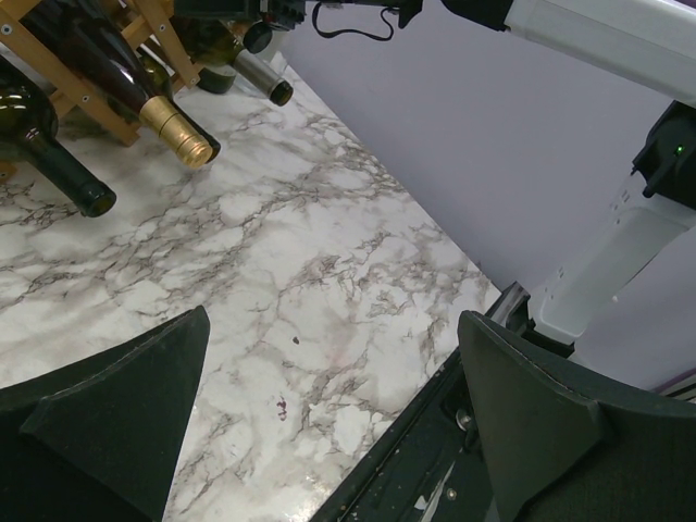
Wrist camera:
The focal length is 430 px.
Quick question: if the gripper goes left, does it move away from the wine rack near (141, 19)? no
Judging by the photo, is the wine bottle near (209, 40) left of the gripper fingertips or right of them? left
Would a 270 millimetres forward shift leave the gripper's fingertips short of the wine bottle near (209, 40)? yes
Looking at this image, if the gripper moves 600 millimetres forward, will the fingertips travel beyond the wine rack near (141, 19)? yes
